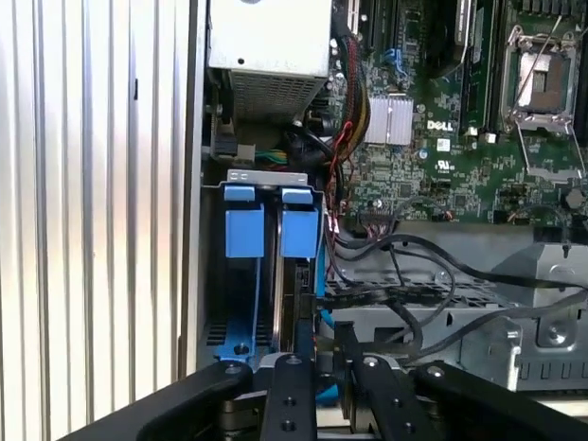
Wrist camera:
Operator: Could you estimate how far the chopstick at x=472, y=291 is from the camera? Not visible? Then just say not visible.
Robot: not visible
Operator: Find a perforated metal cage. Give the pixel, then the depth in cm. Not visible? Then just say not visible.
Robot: x=436, y=319, 29.0 cm
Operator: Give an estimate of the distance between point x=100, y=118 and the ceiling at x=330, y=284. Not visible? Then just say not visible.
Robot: not visible
